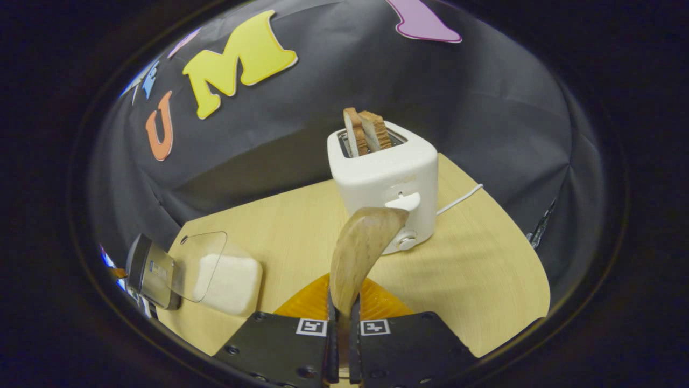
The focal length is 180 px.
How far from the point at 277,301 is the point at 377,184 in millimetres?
245

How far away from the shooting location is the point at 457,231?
233 millimetres

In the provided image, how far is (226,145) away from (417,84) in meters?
0.50

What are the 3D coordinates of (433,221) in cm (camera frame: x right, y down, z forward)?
(12.6, 1.7, 21.8)

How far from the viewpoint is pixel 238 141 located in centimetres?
37.7

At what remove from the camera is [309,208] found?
406 millimetres

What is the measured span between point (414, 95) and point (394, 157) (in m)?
0.26

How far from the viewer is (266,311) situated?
22.1 centimetres

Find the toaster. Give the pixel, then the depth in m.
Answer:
(385, 177), 0.162 m

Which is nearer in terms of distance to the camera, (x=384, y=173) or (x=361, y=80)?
(x=384, y=173)

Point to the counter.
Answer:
[473,279]

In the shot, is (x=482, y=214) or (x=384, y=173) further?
(x=482, y=214)

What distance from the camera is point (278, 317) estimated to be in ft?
0.23

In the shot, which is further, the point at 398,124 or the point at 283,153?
the point at 283,153

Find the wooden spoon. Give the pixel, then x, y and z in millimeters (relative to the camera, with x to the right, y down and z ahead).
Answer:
(360, 248), at (10, 21, 84)

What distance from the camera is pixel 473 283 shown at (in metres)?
0.17

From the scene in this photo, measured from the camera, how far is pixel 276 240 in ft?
1.16

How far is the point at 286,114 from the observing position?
323mm

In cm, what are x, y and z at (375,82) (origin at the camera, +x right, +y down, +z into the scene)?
(6.8, -28.2, 25.7)

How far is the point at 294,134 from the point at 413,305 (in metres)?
0.43
